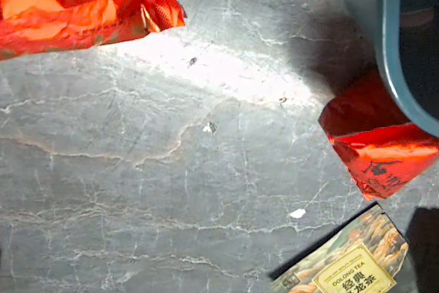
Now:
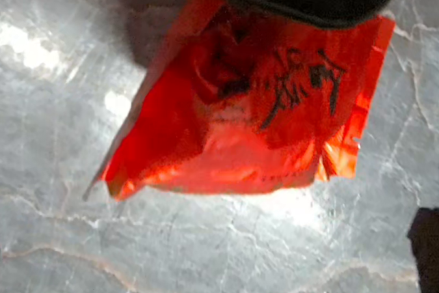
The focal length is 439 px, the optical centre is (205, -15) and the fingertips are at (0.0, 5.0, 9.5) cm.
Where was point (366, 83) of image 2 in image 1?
out of view
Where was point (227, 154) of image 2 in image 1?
[27, 17]
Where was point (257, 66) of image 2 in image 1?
out of view
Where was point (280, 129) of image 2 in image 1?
out of view
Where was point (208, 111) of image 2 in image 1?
out of view
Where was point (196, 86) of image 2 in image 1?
out of view
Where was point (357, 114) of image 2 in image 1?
out of view
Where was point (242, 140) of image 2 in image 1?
[35, 4]
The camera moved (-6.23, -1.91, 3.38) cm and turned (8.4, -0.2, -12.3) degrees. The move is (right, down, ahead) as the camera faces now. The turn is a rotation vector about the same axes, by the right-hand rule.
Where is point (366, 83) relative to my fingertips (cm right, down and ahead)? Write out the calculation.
In image 1: out of view, so can't triangulate
Estimated depth ≈ 13.0 cm
Right of the camera ≈ 4.8 cm
Down from the camera ≈ 2.7 cm
From the fingertips = (right, down, depth) − fingertips = (4.8, 2.7, 13.0) − (0.0, 5.0, 9.5) = (4.8, -2.3, 3.5) cm
Would the fingertips close on that exact spot? no
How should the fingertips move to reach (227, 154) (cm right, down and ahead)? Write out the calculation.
In image 1: (27, 17)
Lens distortion: small
Corrected for the turn = (27, 17) rotated by (-8.4, 0.2, 12.3) degrees = (16, 43)
Parallax in x = 16 − 227 = -211 px
Pixels from centre = 16 − 205 = -189 px
Depth = (focal length × move right − pixels from centre × move ahead) ÷ parallax = (439 × (-6.23) − (-189) × 3.38) ÷ (-211) = (-2734.97 − (-638.82)) ÷ (-211) = -2096.15 ÷ (-211) = 9.9 cm
Right of the camera ≈ 0.5 cm
Down from the camera ≈ 3.6 cm
From the fingertips = (right, down, depth) − fingertips = (0.5, 3.6, 9.9) − (0.0, 5.0, 9.5) = (0.5, -1.4, 0.4) cm
Would the fingertips close on that exact spot? maybe
